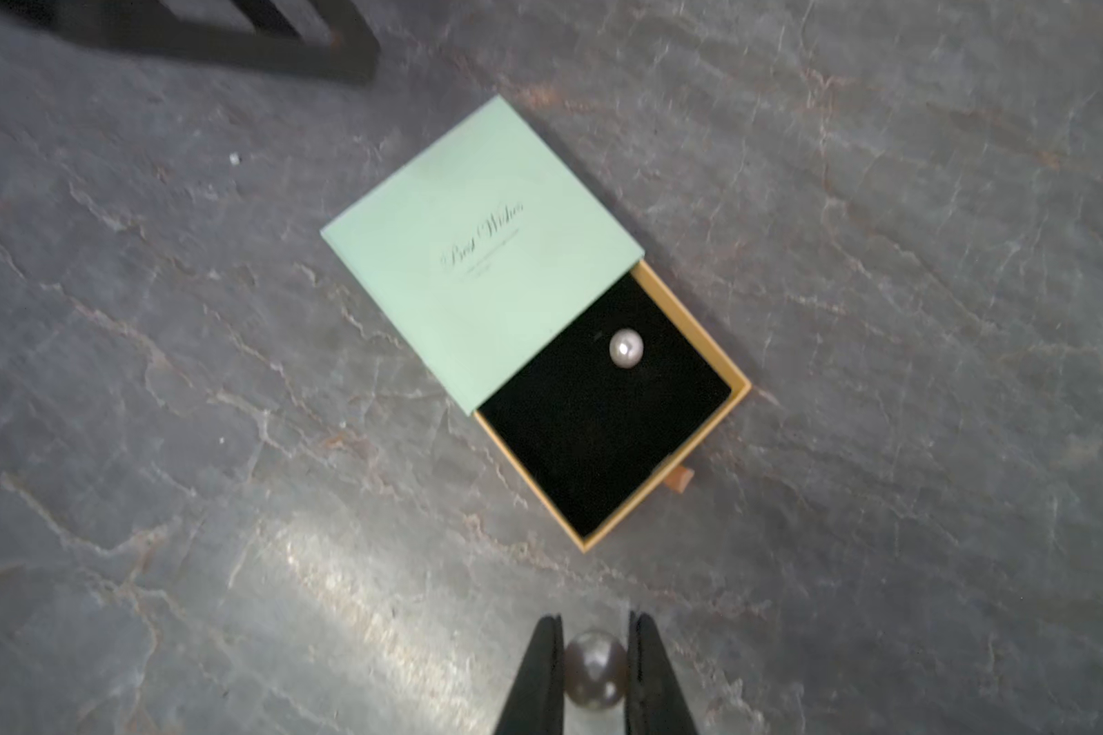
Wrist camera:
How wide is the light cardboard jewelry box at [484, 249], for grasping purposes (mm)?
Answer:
The light cardboard jewelry box at [484, 249]: about 90 mm.
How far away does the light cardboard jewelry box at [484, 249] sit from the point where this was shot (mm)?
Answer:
About 182 mm.
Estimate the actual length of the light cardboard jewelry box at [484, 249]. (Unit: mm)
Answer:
Roughly 155 mm.
